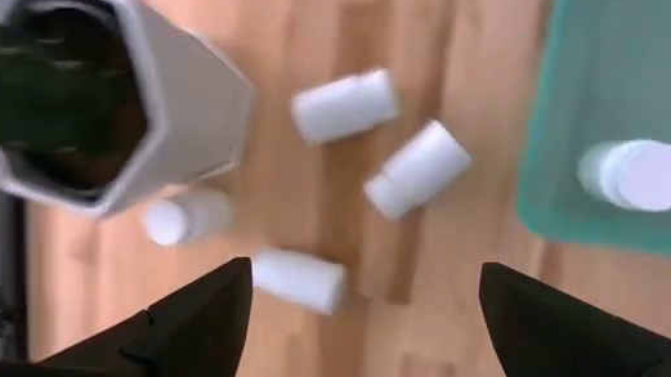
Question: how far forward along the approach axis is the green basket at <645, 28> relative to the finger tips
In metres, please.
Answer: 0.196

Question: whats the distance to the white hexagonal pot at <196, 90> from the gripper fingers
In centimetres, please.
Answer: 20.3

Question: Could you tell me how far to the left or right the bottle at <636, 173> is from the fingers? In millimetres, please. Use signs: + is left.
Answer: -149

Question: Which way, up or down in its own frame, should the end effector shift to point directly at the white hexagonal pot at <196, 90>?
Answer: up

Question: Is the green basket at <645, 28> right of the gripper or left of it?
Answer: right

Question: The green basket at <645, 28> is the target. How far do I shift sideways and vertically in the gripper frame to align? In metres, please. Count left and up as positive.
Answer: [-0.190, 0.075]

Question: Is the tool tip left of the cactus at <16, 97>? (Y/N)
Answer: N

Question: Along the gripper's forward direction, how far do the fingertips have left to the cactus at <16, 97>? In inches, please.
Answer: 4.0

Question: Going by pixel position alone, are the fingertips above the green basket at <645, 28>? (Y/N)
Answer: N

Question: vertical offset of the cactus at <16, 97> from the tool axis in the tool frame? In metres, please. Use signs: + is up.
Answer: 0.040

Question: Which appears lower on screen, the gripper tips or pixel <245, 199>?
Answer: the gripper tips

